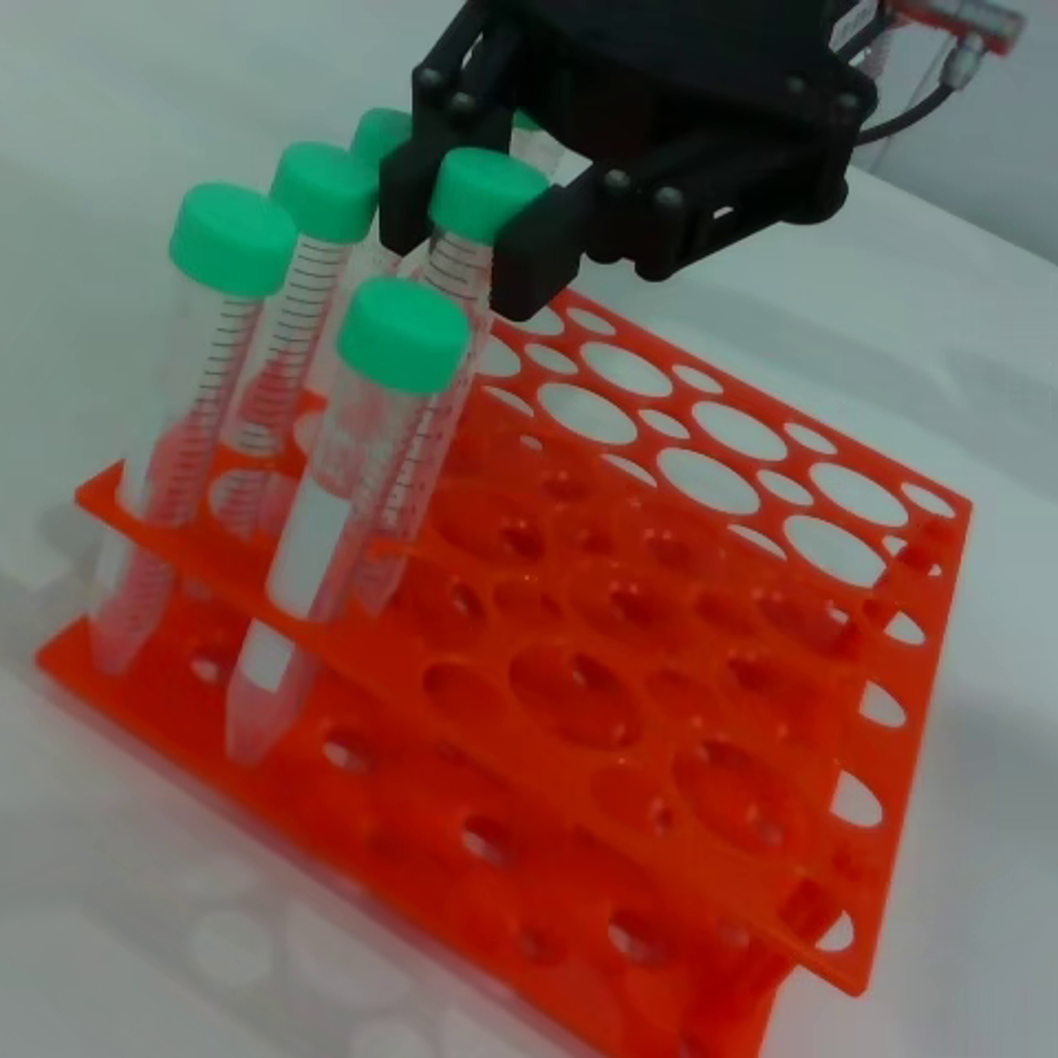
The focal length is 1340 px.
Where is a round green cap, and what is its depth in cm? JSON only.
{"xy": [486, 186], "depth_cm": 24.1}
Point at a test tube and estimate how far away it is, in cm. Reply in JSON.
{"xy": [232, 241], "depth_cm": 21.9}
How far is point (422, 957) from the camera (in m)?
0.27
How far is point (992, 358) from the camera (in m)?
0.65
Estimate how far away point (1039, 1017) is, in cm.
31.3
